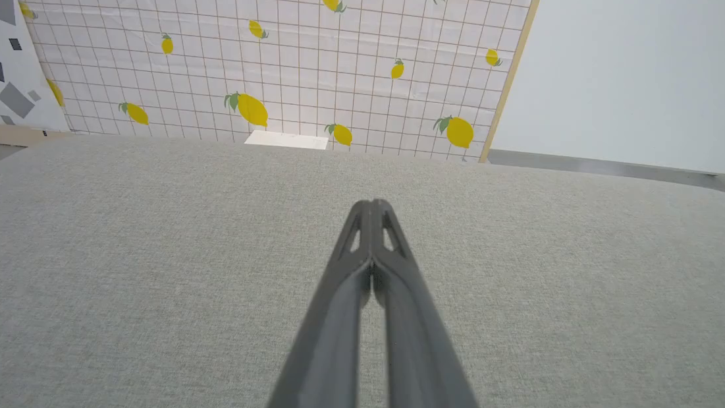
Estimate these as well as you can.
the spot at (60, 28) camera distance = 28.1 inches
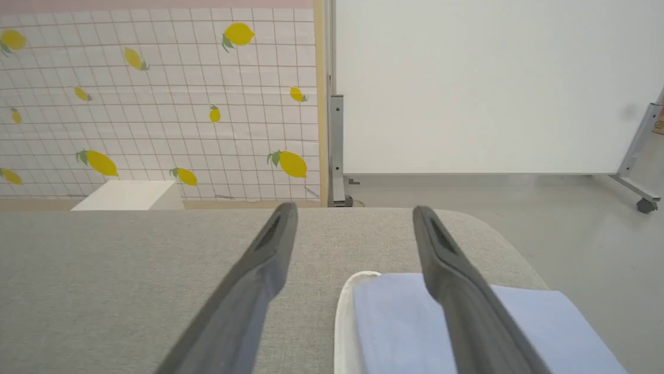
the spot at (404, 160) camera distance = 39.2 inches
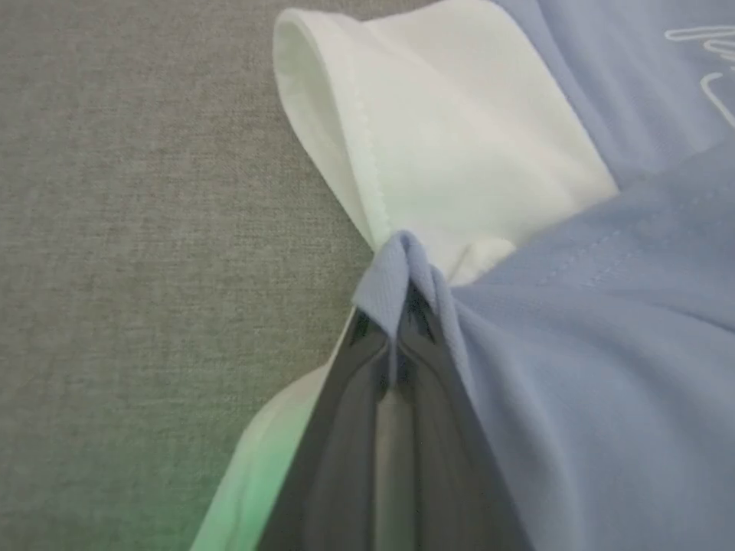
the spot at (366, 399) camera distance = 2.8 inches
